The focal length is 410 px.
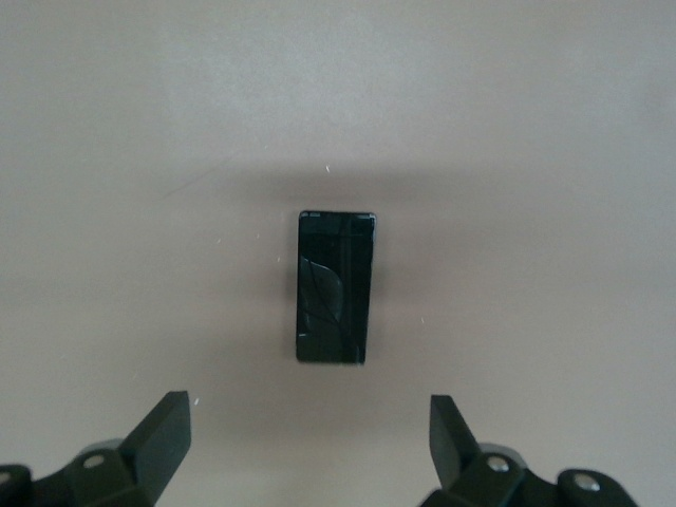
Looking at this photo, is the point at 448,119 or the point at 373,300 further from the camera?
the point at 373,300

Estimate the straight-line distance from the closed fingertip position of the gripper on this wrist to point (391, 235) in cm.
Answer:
24.8

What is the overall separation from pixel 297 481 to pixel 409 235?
31.6cm

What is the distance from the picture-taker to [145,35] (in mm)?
332

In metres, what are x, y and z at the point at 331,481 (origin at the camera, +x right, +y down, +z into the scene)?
(-0.011, 0.264, 0.475)

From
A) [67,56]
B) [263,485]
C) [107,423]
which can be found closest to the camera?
[67,56]

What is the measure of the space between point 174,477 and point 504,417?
0.38 meters

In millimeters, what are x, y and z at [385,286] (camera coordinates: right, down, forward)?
(44, 31, 407)

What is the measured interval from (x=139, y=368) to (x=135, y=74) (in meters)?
0.28

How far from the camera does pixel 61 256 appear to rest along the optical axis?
382mm

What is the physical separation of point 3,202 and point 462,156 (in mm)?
417

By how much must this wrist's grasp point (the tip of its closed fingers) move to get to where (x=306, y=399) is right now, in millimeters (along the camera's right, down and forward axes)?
(-26, 97, 277)

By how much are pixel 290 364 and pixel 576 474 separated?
1.154 ft

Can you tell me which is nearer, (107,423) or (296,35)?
(296,35)

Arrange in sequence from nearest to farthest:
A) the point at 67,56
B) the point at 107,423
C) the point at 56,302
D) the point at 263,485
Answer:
the point at 67,56 → the point at 56,302 → the point at 107,423 → the point at 263,485

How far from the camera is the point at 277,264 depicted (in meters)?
0.40

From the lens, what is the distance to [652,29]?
13.70 inches

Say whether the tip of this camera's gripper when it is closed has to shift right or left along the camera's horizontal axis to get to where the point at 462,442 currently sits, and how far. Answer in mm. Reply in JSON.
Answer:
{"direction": "right", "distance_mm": 45}

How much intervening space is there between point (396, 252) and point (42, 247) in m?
0.33

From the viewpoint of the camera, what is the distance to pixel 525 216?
0.39 m

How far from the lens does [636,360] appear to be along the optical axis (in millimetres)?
445

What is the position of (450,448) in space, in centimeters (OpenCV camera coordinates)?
(3.2, 5.6, 11.8)

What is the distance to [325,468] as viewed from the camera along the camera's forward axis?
18.46 inches

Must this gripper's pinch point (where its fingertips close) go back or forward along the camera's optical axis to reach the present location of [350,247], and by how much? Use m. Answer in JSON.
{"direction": "forward", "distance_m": 0.221}

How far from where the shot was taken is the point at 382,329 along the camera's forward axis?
0.42 meters

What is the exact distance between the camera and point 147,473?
117mm
